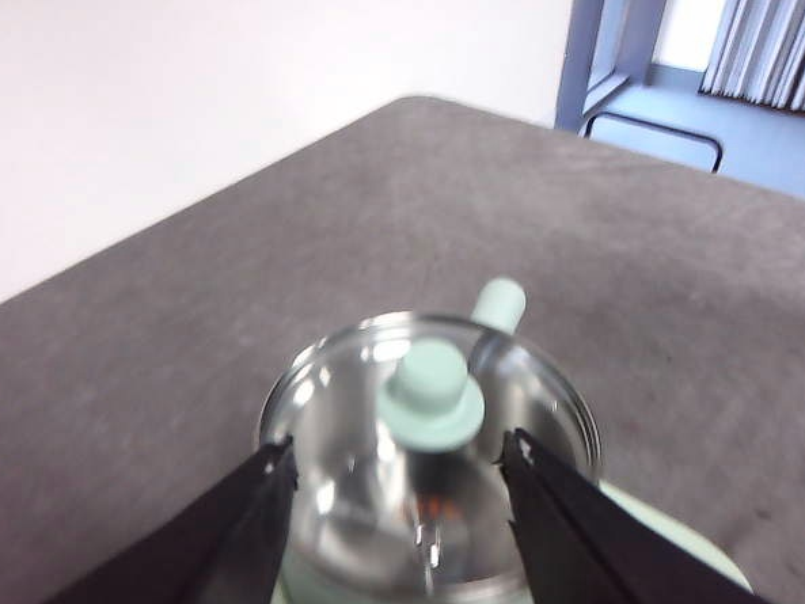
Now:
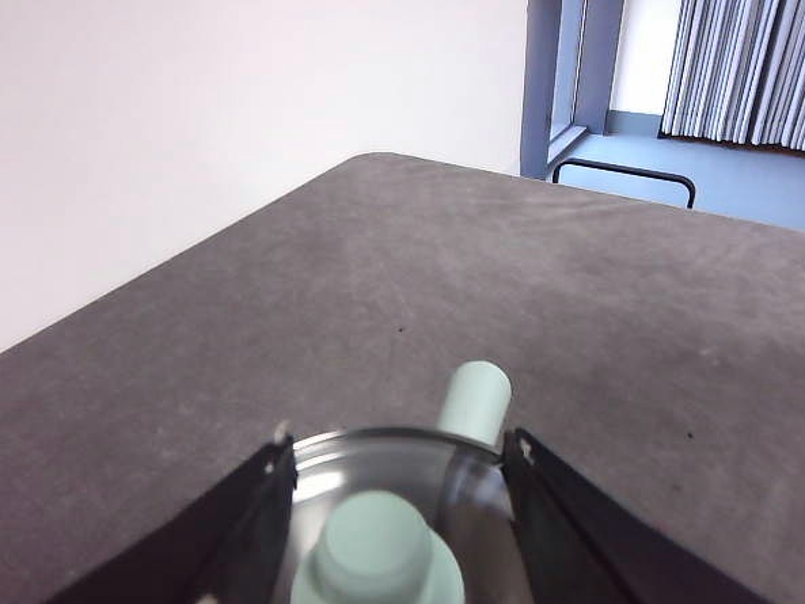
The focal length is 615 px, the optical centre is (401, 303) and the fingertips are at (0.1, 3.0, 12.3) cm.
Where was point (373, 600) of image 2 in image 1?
[430, 400]
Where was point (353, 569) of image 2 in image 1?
[420, 378]
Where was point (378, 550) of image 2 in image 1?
[436, 370]
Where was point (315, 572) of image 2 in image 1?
[392, 386]
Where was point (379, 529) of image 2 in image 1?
[438, 359]
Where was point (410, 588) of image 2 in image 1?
[452, 398]
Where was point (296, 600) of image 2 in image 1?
[378, 403]
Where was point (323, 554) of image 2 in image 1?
[401, 371]
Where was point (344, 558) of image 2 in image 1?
[415, 371]
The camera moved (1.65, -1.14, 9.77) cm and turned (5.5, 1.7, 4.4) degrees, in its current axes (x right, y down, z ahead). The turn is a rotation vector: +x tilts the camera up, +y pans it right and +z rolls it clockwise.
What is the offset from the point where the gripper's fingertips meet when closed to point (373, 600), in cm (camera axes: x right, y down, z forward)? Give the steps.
Same point in image 1: (430, 400)
Lens distortion: small
With the camera's turn undone = (430, 400) rotated by (-5.5, -1.7, -4.4) degrees = (422, 460)
Parallax in y = 460 - 600 = -140 px
Pixels from centre = 460 - 303 = 157 px
Depth = (focal length · move down - pixels from centre · move ahead) / parallax = (615 · (-1.14) - 157 · 9.77) / (-140) = (-701.1 - 1533.89) / (-140) = -2234.99 / (-140) = 16.0 cm
Right of the camera = (x - centre x) · depth / focal length = (373 - 401) · 16.0 / 615 = -0.7 cm
Down from the camera = (y - centre y) · depth / focal length = (600 - 303) · 16.0 / 615 = 7.7 cm
Offset = (right, down, depth) - fingertips = (-0.7, 7.7, 16.0) - (0.1, 3.0, 12.3) = (-0.8, 4.7, 3.7) cm
If I closed now, would that point be between the fingertips? no
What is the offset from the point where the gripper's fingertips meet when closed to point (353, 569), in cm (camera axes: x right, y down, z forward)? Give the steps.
Same point in image 1: (420, 378)
Lens distortion: small
With the camera's turn undone = (420, 378) rotated by (-5.5, -1.7, -4.4) degrees = (410, 438)
Parallax in y = 438 - 569 = -131 px
Pixels from centre = 438 - 303 = 135 px
Depth = (focal length · move down - pixels from centre · move ahead) / parallax = (615 · (-1.14) - 135 · 9.77) / (-131) = (-701.1 - 1318.95) / (-131) = -2020.05 / (-131) = 15.4 cm
Right of the camera = (x - centre x) · depth / focal length = (353 - 401) · 15.4 / 615 = -1.2 cm
Down from the camera = (y - centre y) · depth / focal length = (569 - 303) · 15.4 / 615 = 6.7 cm
Offset = (right, down, depth) - fingertips = (-1.2, 6.7, 15.4) - (0.1, 3.0, 12.3) = (-1.3, 3.7, 3.1) cm
If I closed now, would that point be between the fingertips? no
